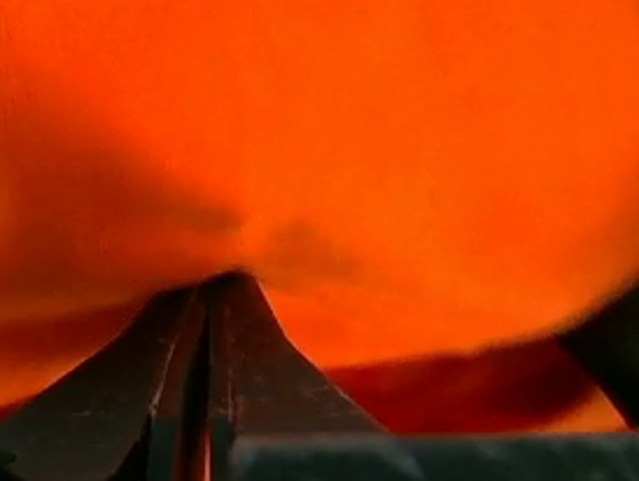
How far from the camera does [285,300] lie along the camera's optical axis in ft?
0.475

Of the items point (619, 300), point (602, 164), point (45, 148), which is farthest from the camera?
point (619, 300)

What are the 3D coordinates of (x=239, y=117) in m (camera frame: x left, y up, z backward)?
(0.010, 0.016, -0.115)

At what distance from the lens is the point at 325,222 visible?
13.0 cm

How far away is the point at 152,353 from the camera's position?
0.103 meters

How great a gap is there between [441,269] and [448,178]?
16 mm

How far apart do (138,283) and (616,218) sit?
85mm

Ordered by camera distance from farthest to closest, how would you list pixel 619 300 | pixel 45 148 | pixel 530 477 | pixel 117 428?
pixel 619 300
pixel 45 148
pixel 117 428
pixel 530 477

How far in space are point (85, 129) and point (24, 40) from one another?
0.013m

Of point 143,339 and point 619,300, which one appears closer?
point 143,339

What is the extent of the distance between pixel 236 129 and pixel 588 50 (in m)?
0.061

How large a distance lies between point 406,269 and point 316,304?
0.053 ft

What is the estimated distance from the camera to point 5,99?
10.0 centimetres

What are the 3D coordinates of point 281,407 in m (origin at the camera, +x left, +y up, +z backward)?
(0.004, -0.016, -0.088)

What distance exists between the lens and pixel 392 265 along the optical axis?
14.2 centimetres

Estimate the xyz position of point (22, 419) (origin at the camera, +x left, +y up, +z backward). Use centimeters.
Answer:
(2.8, -1.7, -8.4)

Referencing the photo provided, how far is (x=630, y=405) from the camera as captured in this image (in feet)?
0.648

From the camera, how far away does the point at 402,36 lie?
126 millimetres

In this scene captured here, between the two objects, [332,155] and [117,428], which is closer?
[117,428]

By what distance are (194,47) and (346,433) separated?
0.052 m

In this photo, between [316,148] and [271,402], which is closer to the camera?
[271,402]

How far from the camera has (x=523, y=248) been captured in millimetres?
154

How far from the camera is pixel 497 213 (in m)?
0.147
